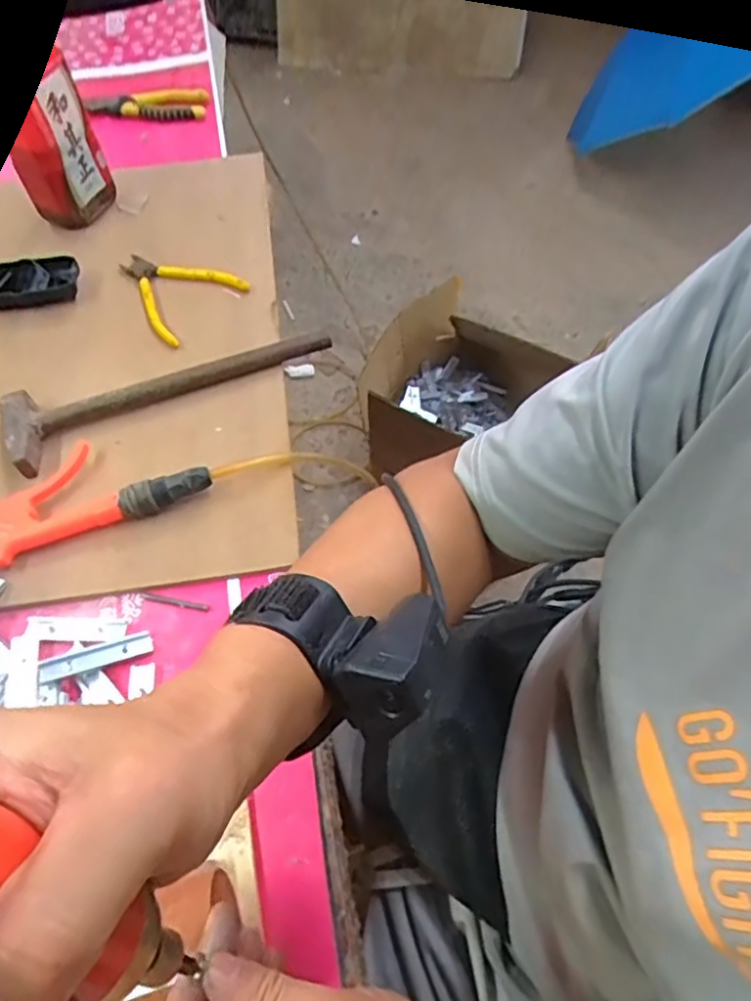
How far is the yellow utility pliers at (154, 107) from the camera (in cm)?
86.2
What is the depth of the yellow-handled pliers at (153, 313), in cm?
67.6
